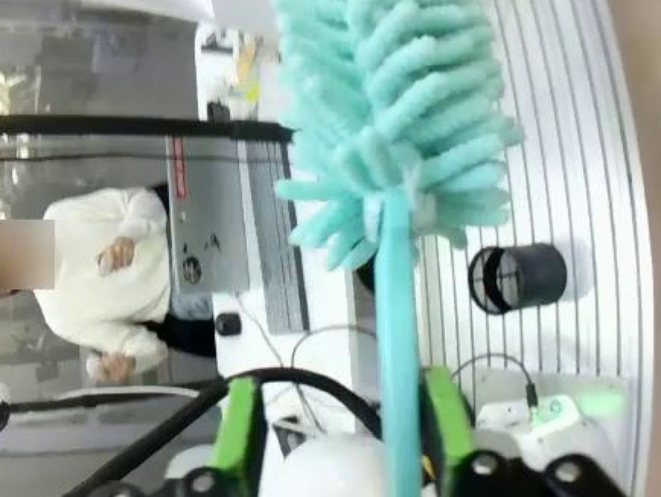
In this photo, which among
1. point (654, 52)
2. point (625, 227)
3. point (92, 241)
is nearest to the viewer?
point (654, 52)

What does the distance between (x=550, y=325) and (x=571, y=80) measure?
0.292 m

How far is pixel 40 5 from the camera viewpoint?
240.5cm

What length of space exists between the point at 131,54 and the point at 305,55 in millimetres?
2935

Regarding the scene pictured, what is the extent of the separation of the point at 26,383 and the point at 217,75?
1.956 m

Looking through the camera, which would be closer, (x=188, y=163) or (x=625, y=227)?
(x=625, y=227)

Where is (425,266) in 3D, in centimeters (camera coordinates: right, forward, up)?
(14.3, 82.1, -2.6)

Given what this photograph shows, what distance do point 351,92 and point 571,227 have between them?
1.779 ft

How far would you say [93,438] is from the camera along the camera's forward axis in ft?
7.847

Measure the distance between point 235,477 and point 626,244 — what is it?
563 millimetres

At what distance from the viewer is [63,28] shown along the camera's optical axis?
97.89 inches

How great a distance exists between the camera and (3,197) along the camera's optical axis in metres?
2.302

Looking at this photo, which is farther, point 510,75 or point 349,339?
point 349,339

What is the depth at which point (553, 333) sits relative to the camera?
2.086ft

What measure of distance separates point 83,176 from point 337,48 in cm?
270.4

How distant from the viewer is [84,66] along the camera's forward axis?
2561mm

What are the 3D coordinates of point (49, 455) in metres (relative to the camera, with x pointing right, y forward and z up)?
(-1.317, 2.276, -0.995)

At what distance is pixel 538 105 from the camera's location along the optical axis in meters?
0.639

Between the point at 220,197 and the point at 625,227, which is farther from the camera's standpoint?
the point at 220,197

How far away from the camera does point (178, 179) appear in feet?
3.438

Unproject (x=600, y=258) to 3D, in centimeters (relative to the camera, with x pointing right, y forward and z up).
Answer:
(30.8, 57.9, -1.1)

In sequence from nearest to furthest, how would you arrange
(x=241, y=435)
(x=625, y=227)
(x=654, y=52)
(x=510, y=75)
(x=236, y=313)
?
(x=241, y=435), (x=654, y=52), (x=625, y=227), (x=510, y=75), (x=236, y=313)

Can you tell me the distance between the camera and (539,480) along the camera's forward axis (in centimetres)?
10.0
